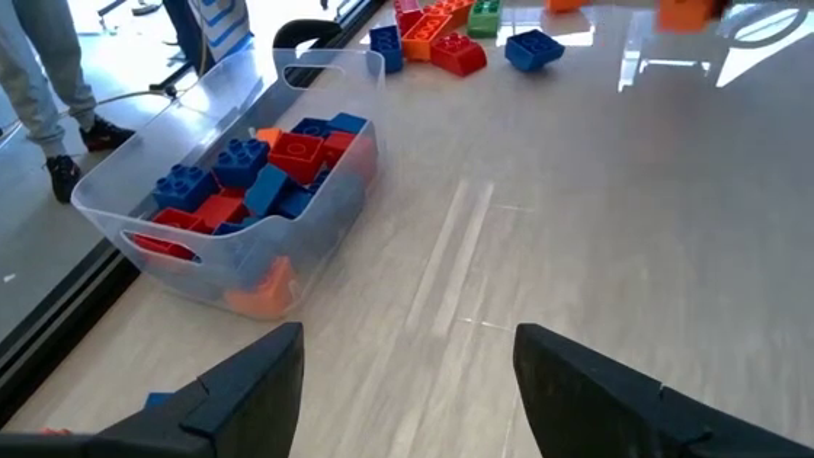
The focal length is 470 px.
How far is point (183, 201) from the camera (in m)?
0.317
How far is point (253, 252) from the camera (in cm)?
25.1
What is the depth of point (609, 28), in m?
0.463
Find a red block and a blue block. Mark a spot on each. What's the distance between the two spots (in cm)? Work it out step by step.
Red block: pixel (457, 53), depth ≈ 44.8 cm
Blue block: pixel (531, 50), depth ≈ 42.2 cm
Difference in the image plane ≈ 6.2 cm
Depth difference = 44.8 − 42.2 = 2.6 cm
Straight-line distance = √(difference in the image plane² + depth difference²) = √(6.2² + 2.6²) = 6.7 cm
